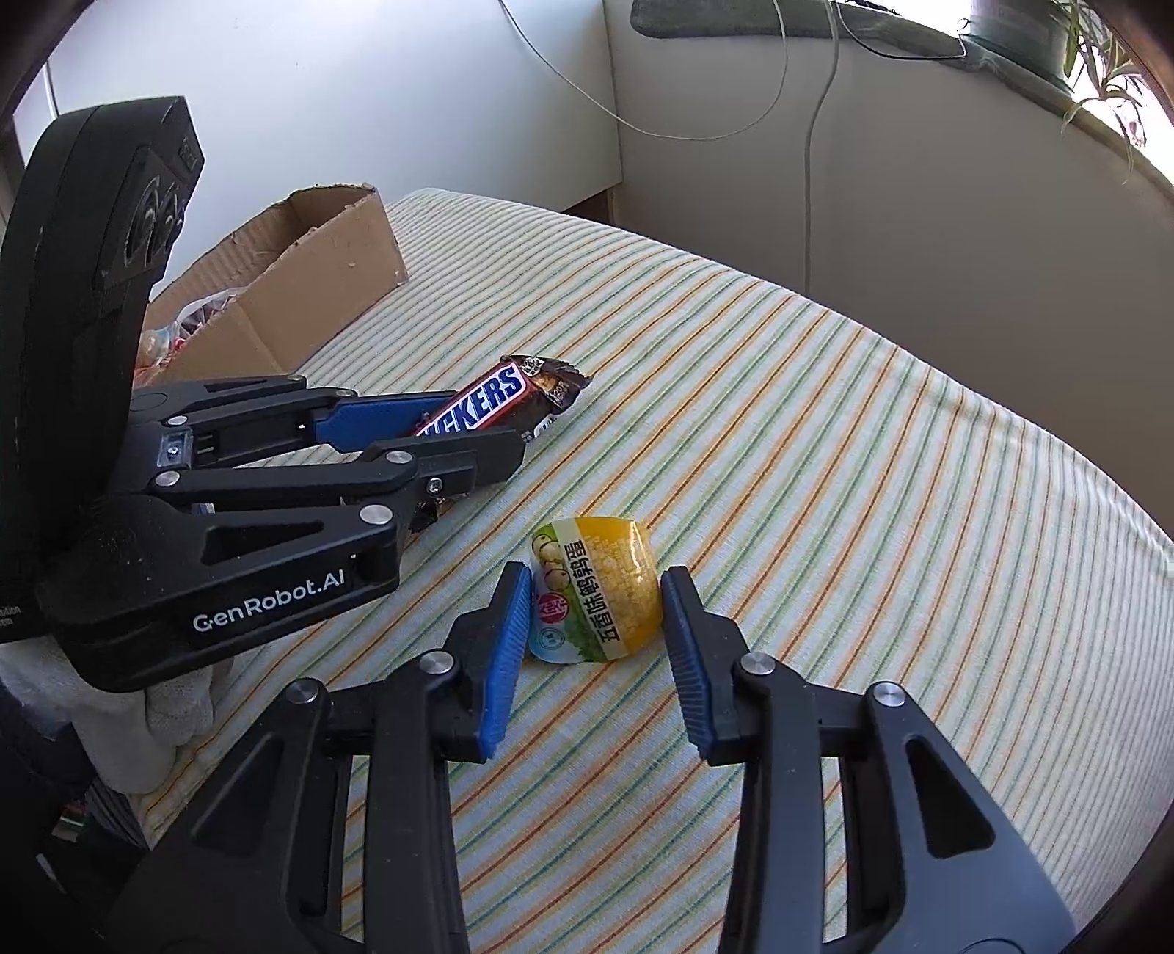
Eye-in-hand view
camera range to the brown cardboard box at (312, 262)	18 cm
